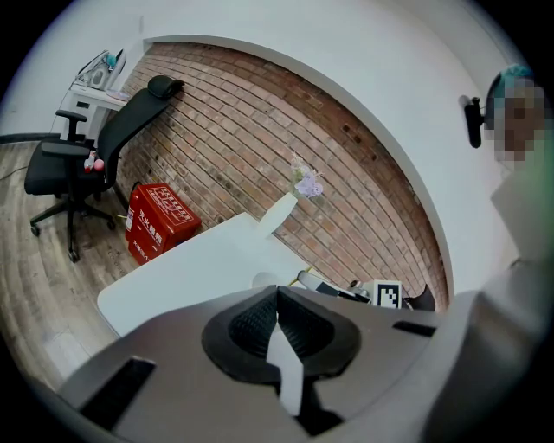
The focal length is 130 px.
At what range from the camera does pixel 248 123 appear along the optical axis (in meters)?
0.55

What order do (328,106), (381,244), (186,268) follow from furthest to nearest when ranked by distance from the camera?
1. (381,244)
2. (328,106)
3. (186,268)

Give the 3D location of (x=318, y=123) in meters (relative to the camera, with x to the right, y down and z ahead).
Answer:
(0.197, -0.468, 0.520)

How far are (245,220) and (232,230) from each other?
0.14m

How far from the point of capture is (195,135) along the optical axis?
58.7 cm

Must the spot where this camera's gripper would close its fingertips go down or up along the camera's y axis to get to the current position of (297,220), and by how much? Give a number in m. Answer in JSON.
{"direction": "up", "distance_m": 0.061}

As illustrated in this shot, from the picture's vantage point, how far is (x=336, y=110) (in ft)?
1.61

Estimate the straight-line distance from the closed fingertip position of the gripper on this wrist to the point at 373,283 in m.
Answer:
0.18

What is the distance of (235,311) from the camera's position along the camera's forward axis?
63 mm

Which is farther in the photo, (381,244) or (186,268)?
(381,244)

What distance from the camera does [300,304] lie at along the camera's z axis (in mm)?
75

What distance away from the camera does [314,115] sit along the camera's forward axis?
51.2cm

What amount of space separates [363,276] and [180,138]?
4.555ft

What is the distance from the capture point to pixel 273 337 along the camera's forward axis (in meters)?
0.22

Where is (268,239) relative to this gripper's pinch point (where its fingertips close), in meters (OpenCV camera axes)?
(-0.048, 0.027, 0.485)

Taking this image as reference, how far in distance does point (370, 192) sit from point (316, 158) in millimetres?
324

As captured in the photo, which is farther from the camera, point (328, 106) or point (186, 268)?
point (328, 106)

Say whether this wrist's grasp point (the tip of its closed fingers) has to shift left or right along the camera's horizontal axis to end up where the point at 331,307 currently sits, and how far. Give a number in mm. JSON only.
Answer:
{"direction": "right", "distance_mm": 24}

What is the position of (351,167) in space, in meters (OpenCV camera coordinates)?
(0.357, -0.262, 0.553)

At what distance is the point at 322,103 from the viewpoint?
0.49m

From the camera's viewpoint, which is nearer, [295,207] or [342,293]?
[342,293]

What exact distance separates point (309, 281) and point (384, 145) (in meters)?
0.69

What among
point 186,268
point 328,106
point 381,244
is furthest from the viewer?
point 381,244

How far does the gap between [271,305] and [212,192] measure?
27.39 inches

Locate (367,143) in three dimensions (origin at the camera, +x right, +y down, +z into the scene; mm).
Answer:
(443, -388, 512)

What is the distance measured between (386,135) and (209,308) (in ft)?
2.40

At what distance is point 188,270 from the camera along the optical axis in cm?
21.7
